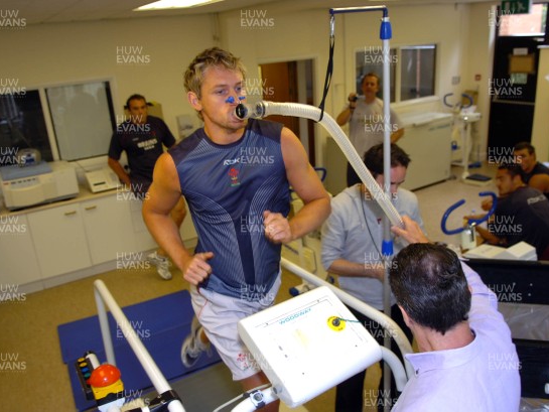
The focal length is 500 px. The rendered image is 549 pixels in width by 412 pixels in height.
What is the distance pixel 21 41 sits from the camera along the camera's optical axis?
4597 mm

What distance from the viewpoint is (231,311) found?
6.40 ft

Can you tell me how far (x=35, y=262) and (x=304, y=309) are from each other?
3919 mm

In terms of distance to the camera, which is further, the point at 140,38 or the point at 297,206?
the point at 140,38

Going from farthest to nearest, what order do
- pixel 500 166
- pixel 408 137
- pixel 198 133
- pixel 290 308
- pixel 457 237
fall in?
pixel 408 137 → pixel 457 237 → pixel 500 166 → pixel 198 133 → pixel 290 308

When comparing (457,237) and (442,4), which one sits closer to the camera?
(457,237)

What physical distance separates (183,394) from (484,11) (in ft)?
22.5

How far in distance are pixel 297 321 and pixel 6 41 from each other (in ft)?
14.3

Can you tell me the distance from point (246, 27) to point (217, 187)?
13.0 ft

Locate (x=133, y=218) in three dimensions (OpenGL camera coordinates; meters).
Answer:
(-1.41, -0.12, -4.97)

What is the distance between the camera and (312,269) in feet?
13.0

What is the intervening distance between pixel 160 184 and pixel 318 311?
78cm

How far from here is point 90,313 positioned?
434cm

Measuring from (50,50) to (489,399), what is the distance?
15.7 feet

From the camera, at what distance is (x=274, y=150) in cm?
187

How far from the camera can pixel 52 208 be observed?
4.60 metres

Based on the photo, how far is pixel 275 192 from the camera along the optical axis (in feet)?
6.29

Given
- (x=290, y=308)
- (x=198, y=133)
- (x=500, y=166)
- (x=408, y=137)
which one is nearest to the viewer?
(x=290, y=308)

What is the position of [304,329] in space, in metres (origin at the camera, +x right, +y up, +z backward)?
(0.09, -0.35, -1.43)

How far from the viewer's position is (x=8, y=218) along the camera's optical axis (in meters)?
4.44

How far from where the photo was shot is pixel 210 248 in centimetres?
193

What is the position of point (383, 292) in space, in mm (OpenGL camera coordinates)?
(490, -391, -2270)

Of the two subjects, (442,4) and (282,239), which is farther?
(442,4)
